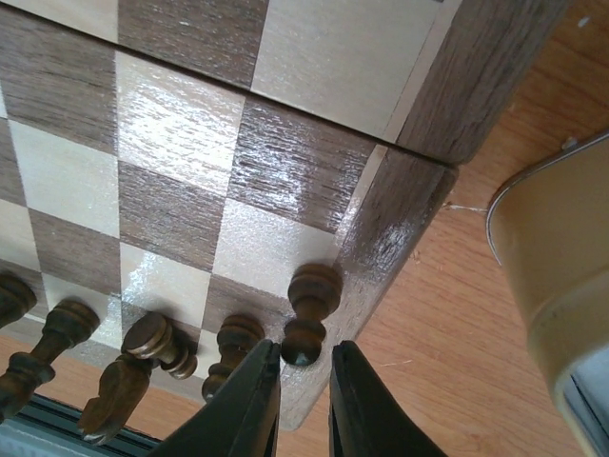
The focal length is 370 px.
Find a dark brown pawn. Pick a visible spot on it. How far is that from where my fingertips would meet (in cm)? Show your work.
Where the fingertips would meet: pixel (309, 353), depth ≈ 9.6 cm
Dark brown pawn: pixel (316, 286), depth ≈ 10.6 cm
Ahead = object depth - fingertip depth = 10.6 - 9.6 = 1.0 cm
Right of the fingertips ≈ 0.2 cm
Down from the fingertips ≈ -1.6 cm
Total distance = √(ahead² + right² + down²) = √(1.0² + 0.2² + (-1.6)²) = 1.9 cm
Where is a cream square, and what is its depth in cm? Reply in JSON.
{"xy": [70, 178], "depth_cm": 10.5}
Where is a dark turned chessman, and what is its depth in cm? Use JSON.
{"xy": [70, 324], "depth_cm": 13.4}
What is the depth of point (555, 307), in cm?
7.4
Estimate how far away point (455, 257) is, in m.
0.128
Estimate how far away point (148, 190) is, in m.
0.103
